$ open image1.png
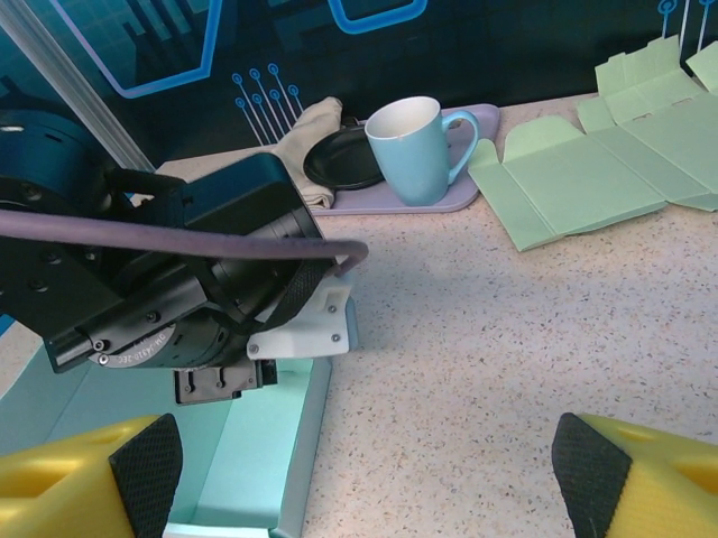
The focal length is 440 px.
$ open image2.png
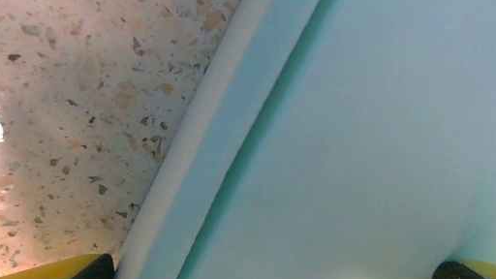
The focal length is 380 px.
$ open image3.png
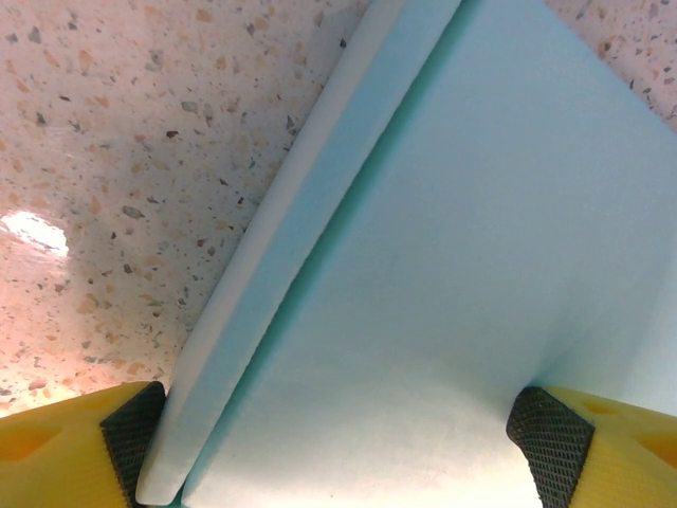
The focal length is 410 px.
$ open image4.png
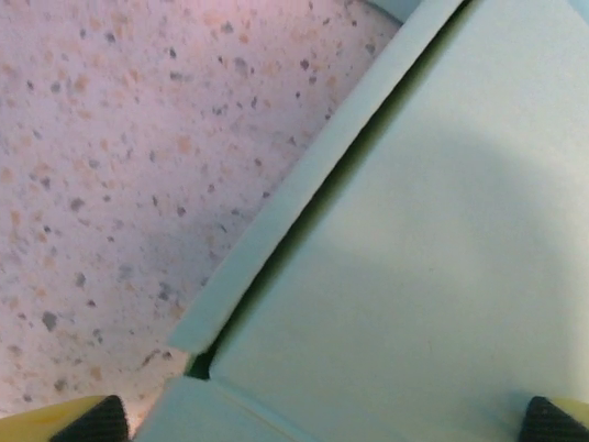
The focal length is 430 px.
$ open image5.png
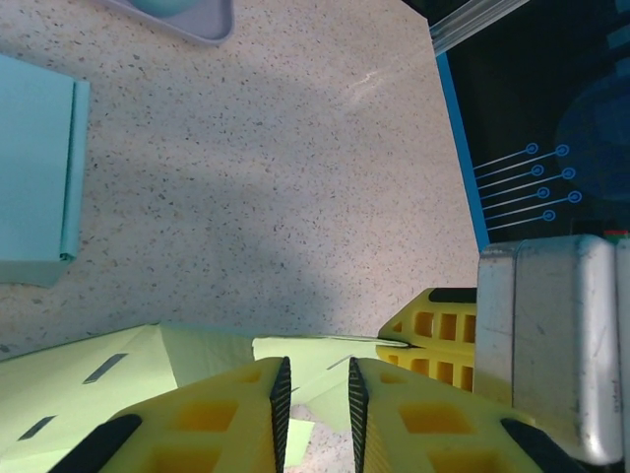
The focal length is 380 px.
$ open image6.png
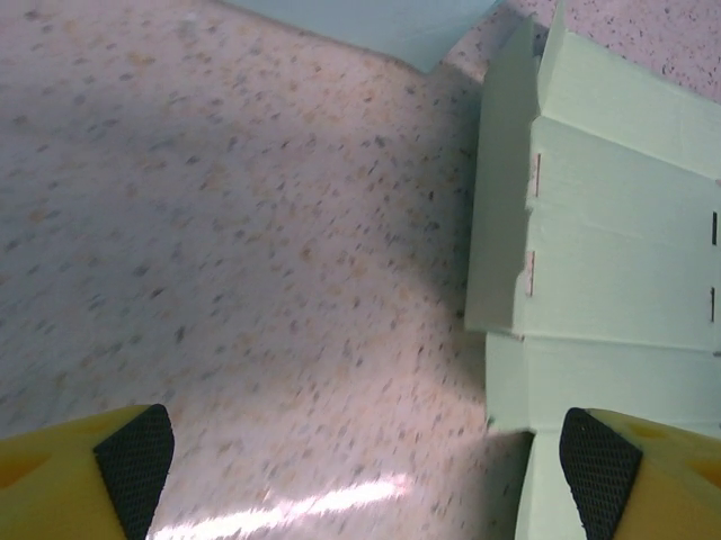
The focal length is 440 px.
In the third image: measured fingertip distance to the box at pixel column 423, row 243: 42 mm
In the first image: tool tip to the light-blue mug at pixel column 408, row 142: 392 mm
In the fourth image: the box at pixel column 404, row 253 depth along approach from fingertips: 15 mm
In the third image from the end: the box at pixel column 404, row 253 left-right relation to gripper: right
